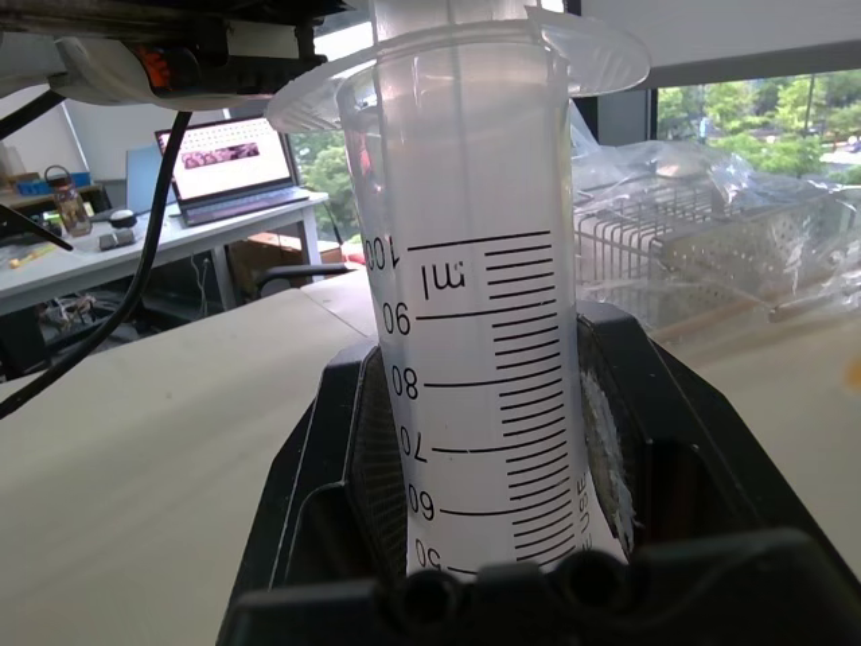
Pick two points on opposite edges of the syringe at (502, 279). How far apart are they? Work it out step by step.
Physical size ≈ 3.1 cm
Endpoints: (373, 293), (573, 272)
Size in the image = sqrt((573 - 373)^2 + (293 - 272)^2) = 201 px
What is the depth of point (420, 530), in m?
0.087
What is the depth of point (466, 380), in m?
0.078
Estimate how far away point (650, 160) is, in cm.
40.9
